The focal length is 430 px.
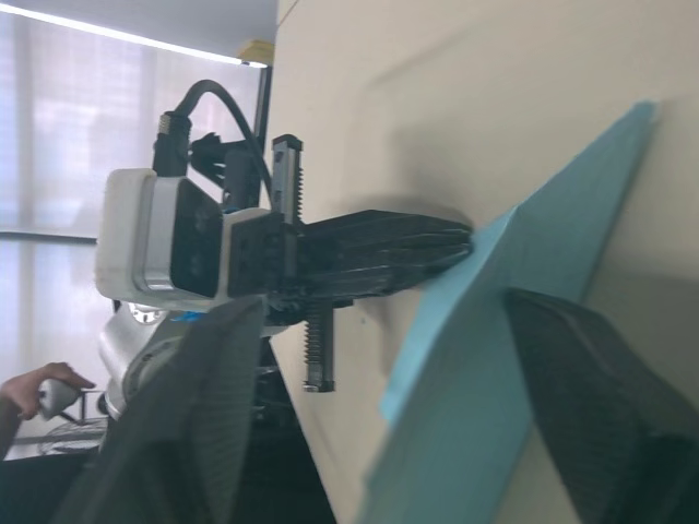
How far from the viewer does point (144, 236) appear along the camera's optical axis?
0.137 metres

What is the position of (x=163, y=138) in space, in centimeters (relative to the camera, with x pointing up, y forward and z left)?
(4.8, 16.7, 7.3)

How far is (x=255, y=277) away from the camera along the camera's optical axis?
0.571ft

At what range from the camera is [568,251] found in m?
0.103

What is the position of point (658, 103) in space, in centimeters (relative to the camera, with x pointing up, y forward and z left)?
(3.7, 9.9, -7.2)

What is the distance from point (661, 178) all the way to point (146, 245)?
0.143 metres

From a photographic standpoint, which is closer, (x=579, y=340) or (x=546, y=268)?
(x=579, y=340)

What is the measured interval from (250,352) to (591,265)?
84 mm

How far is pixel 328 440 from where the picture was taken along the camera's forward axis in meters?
0.288

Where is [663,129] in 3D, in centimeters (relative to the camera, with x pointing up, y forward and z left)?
(3.0, 9.7, -7.2)

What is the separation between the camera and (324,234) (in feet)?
0.604

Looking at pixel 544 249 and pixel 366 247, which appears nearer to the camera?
pixel 544 249

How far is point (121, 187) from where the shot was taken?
139 mm

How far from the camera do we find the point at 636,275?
0.098m

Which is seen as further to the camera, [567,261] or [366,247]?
[366,247]

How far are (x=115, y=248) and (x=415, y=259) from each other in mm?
101

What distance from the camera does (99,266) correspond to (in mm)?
141

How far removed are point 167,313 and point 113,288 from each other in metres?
0.120

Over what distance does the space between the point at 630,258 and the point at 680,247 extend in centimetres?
1.1

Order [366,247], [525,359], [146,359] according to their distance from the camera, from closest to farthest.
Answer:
[525,359], [366,247], [146,359]

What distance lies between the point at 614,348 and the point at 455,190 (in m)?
0.118

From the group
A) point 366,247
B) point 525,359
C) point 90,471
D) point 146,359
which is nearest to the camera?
point 90,471

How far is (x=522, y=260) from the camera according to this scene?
10.2cm
